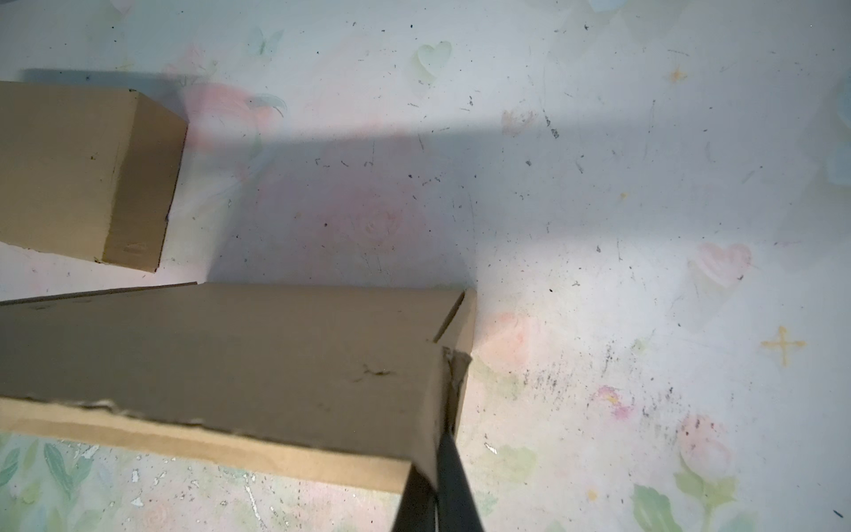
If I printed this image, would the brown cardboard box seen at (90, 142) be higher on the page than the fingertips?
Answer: Yes.
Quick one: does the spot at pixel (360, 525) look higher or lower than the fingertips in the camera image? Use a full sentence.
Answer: In the camera image, the spot at pixel (360, 525) appears lower than the fingertips.
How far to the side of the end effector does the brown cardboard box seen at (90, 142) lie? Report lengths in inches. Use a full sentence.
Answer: To line the gripper up with the brown cardboard box seen at (90, 142), it needs to move 13.2 in to the left.
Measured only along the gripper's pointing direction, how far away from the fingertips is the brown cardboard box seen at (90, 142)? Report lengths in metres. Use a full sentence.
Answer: Depth-wise, along the approach, the brown cardboard box seen at (90, 142) lies in front of the fingers by 0.264 m.
